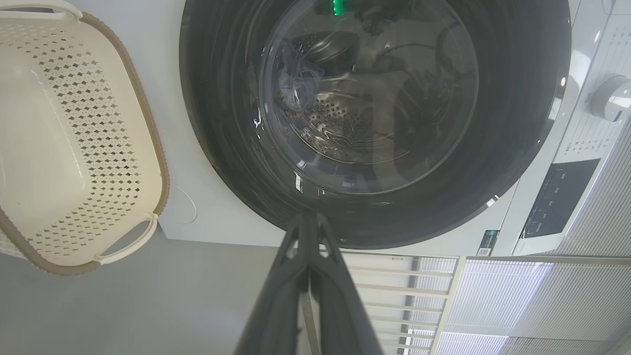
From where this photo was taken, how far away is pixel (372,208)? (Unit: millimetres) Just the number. 431
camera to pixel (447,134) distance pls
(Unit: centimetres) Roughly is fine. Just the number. 38
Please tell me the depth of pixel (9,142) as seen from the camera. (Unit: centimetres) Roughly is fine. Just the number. 36
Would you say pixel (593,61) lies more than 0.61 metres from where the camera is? nope
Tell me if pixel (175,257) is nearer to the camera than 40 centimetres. nope
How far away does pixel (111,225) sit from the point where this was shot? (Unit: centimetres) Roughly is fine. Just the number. 40
